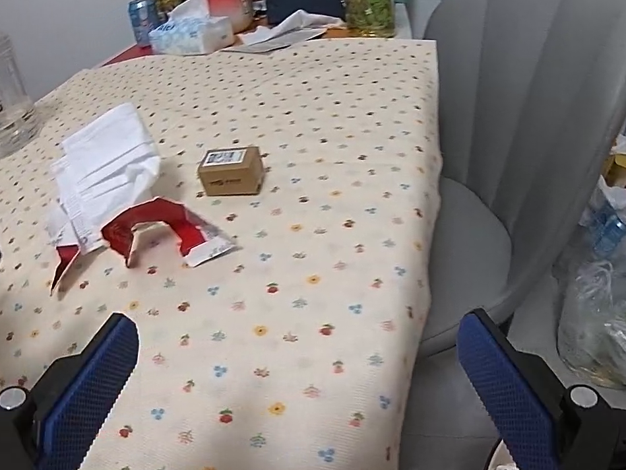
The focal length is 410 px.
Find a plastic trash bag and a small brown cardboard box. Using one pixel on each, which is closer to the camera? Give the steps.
Plastic trash bag: at (619, 336), depth: about 67.4 cm
Small brown cardboard box: at (235, 169), depth: about 31.7 cm
Compare the depths: 31.7 < 67.4
Answer: small brown cardboard box
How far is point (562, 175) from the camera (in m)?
0.461
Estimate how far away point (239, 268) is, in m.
0.267
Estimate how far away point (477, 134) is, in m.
0.725
